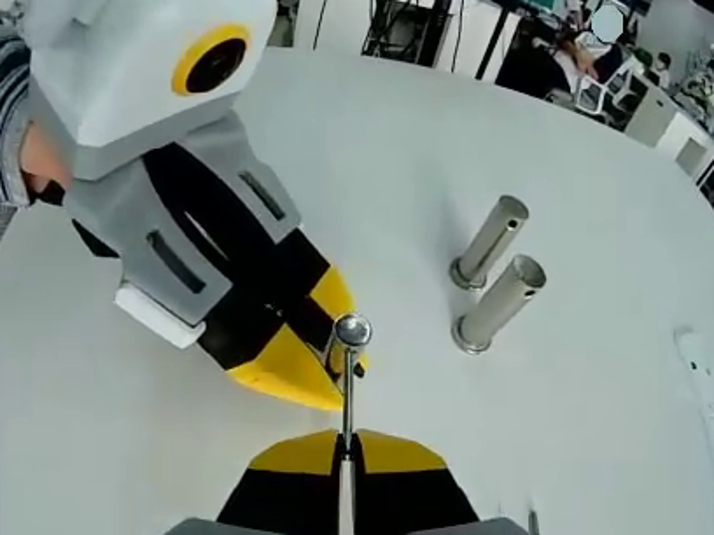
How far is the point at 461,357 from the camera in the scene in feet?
0.655

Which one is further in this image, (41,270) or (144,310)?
(41,270)

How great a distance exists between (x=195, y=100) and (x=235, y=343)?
0.081 metres

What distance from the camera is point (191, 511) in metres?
0.121

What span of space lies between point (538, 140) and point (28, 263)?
1.731 ft

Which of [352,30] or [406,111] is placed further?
[352,30]

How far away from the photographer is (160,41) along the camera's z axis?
67 millimetres

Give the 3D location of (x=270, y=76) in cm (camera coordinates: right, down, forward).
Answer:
(-9.3, -21.4, 36.6)

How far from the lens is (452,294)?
22.6 cm

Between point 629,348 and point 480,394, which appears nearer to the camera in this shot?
point 480,394

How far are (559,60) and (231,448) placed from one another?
2571 mm

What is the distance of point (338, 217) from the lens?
0.245 meters

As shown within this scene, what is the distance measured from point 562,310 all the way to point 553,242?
0.072 metres

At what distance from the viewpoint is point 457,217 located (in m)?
0.274

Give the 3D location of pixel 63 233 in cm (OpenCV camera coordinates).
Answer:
(-19.2, -2.3, 18.8)

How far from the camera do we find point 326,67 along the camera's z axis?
1.333ft

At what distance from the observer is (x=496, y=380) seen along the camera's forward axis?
0.639ft

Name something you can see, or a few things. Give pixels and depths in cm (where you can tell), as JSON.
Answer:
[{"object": "held pin", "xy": [350, 333], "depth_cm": 12.3}, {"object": "thin cotter pin", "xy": [347, 390]}]
